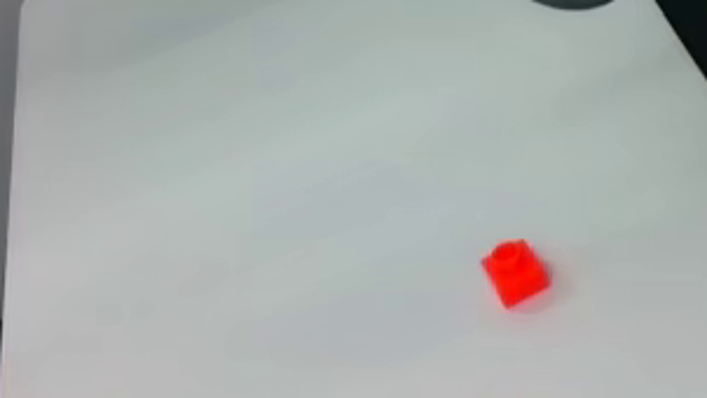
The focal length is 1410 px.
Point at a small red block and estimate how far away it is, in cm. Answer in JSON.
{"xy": [520, 275], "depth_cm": 44.0}
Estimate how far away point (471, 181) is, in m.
0.504
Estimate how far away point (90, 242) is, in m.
0.570
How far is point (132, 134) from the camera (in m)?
0.629
